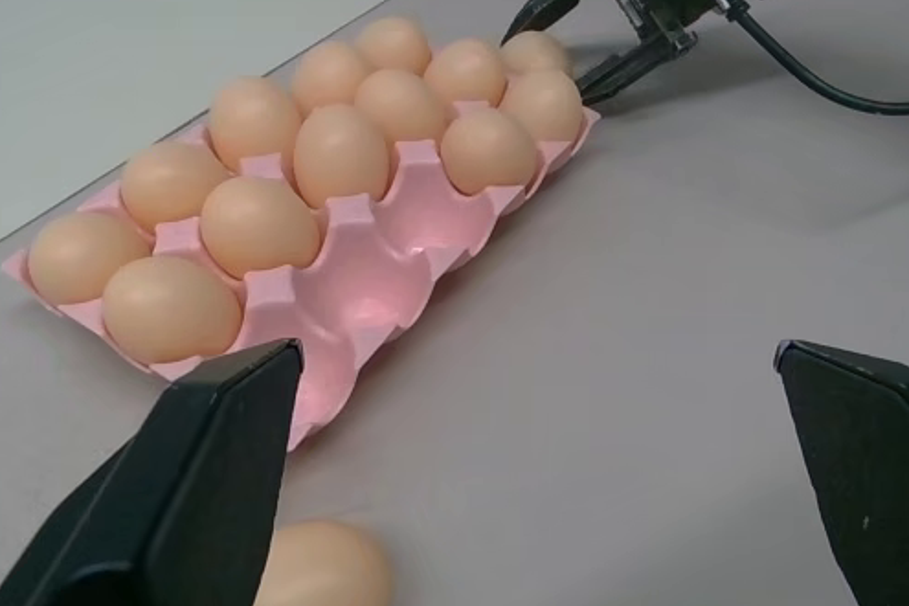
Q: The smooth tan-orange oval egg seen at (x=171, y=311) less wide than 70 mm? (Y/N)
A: Y.
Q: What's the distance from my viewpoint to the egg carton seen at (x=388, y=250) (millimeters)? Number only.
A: 270
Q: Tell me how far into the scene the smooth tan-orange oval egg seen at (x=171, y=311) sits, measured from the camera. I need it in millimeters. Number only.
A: 234
